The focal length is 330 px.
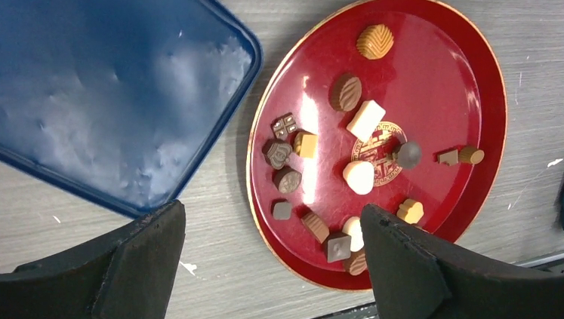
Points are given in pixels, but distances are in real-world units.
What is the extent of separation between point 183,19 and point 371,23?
17.0 centimetres

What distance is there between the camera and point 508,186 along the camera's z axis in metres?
0.437

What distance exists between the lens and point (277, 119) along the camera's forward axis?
30.1cm

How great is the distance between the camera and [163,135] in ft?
0.896

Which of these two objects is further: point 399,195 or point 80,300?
point 399,195

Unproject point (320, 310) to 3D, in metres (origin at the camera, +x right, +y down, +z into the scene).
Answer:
(0.046, 0.179, 0.382)

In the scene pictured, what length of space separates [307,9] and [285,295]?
293 mm

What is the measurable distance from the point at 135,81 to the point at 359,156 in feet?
0.729

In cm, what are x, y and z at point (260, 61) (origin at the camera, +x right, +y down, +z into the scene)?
(-1.8, -8.3, 27.8)

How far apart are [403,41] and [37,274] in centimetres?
34.3

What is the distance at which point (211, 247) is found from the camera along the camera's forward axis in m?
0.316

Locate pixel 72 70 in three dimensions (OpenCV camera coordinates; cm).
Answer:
(-15.7, -6.7, 24.1)

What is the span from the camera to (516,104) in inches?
15.86

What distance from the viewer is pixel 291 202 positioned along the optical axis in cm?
32.8

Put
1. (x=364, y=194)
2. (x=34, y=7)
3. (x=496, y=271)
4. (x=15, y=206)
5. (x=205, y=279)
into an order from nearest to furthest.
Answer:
(x=496, y=271) → (x=34, y=7) → (x=15, y=206) → (x=205, y=279) → (x=364, y=194)

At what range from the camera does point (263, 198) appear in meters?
0.315

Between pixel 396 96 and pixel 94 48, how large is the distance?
27.8cm

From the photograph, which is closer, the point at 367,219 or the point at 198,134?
the point at 367,219

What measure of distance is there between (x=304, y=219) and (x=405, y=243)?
8.95 inches

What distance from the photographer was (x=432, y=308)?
8.0 cm

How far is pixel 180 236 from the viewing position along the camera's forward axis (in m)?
0.140

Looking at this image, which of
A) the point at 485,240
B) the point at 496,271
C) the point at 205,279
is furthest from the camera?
the point at 485,240

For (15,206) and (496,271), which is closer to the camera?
(496,271)
